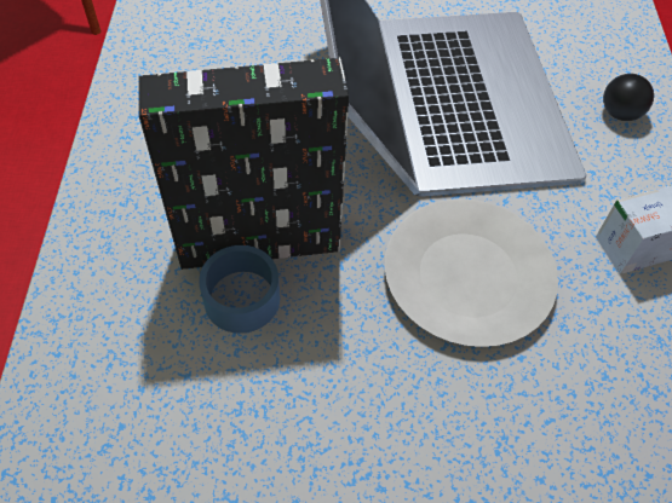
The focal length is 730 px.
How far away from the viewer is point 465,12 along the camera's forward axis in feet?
3.859

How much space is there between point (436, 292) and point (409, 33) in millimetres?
456

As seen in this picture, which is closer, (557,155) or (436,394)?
(436,394)

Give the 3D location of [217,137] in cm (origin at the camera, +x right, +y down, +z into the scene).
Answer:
(-11.6, -11.2, 70.9)

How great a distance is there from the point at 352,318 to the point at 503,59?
0.493m

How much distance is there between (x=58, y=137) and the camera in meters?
1.860

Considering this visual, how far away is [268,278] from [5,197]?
113.9 cm

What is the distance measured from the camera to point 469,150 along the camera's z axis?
1.000 m

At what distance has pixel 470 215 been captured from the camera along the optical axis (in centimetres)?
94.2

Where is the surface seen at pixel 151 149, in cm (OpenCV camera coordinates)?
(-18.0, -10.0, 70.9)

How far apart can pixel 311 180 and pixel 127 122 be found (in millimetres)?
376

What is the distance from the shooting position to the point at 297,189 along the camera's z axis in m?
0.799

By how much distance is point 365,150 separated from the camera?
1012 mm

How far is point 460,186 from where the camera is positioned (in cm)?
96.7

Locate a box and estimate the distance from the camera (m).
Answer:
(666, 224), 0.859 m

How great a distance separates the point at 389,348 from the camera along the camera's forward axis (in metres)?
0.852
